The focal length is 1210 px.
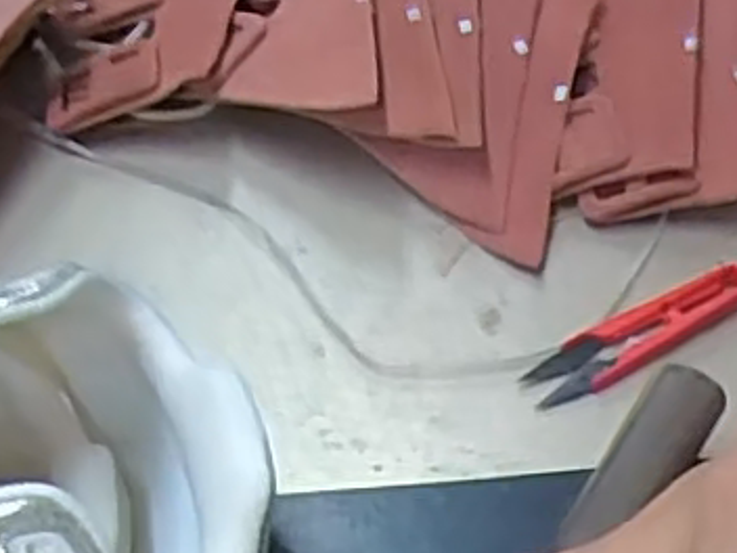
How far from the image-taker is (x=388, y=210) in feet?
1.719

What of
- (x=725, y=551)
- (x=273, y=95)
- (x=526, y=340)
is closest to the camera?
(x=725, y=551)

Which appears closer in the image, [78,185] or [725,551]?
[725,551]

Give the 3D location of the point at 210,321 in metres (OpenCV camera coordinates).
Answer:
(-0.059, 0.018, 0.493)

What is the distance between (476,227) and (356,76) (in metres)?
0.079

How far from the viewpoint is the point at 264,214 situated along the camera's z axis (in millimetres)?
527

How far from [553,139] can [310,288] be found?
0.121 meters

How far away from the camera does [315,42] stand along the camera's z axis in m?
0.550

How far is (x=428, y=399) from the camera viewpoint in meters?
0.462

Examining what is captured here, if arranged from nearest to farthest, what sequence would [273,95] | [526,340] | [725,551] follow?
[725,551] → [526,340] → [273,95]

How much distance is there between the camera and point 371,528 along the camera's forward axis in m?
0.403

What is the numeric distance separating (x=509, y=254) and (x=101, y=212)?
0.170 m

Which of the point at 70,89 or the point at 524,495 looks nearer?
the point at 524,495

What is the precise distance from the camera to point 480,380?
1.527ft

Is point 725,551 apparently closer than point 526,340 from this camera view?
Yes

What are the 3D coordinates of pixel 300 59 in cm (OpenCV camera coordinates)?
(-2.7, -9.3, 54.4)

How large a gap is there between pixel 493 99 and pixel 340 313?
0.392 ft

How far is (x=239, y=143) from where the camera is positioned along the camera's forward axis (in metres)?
0.552

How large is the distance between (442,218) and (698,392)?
154 millimetres

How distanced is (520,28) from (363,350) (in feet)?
0.575

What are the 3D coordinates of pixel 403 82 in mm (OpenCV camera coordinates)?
(16, -81, 519)

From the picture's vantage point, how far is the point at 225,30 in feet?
1.869

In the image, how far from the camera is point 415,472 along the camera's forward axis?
17.49 inches
